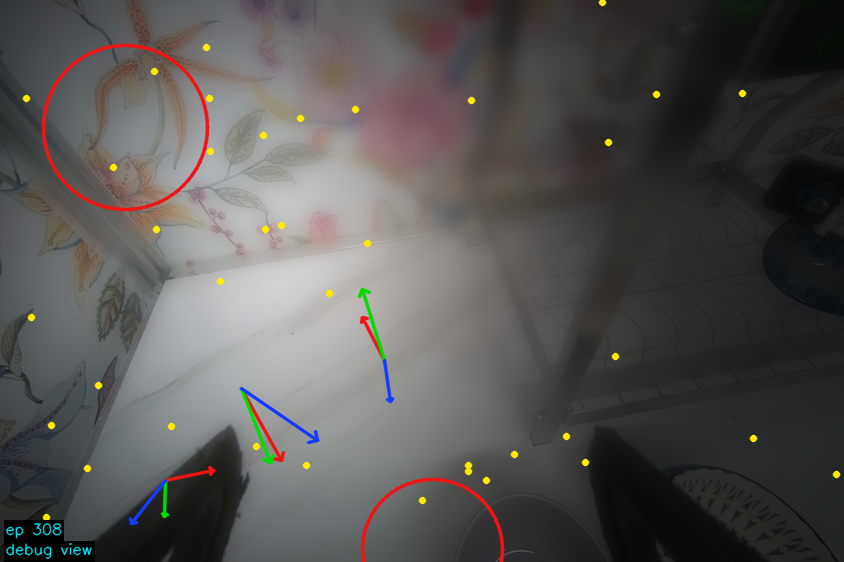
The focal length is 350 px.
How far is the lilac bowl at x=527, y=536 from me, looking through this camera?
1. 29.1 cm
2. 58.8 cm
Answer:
1. 29.1 cm
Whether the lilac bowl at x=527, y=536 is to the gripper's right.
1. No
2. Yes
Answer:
2. Yes
